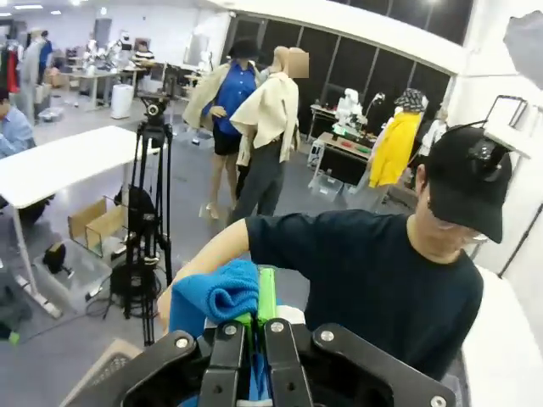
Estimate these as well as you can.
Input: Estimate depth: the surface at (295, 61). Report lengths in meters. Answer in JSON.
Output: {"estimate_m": 2.137}
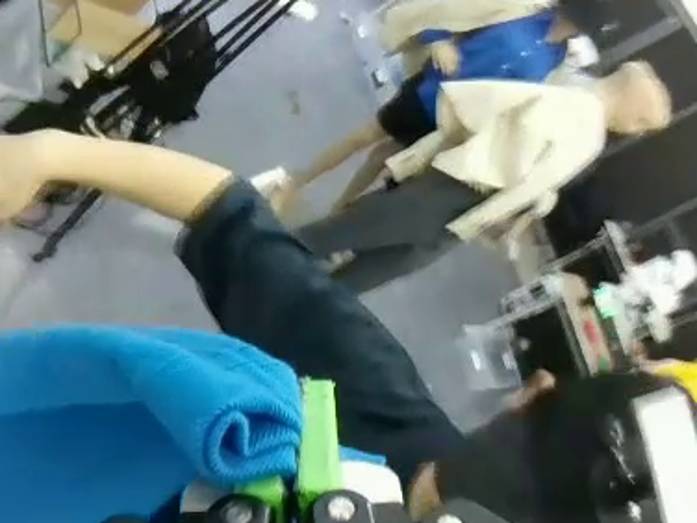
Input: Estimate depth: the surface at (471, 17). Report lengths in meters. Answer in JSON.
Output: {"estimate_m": 2.407}
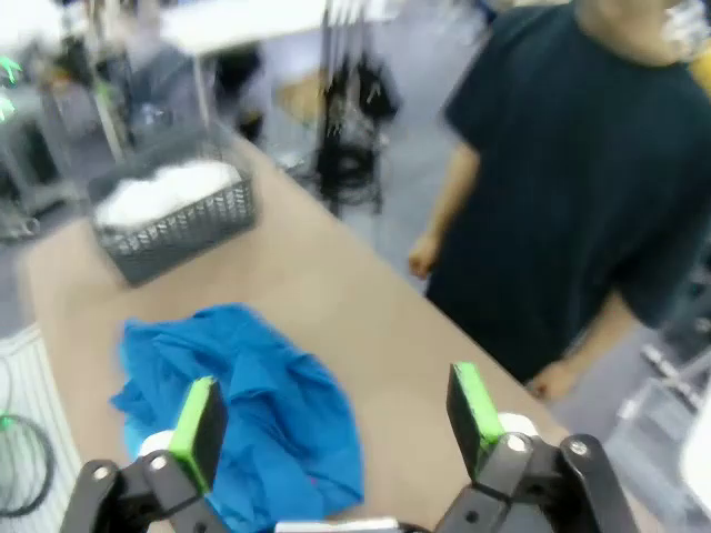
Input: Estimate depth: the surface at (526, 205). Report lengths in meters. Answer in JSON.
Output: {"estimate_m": 0.570}
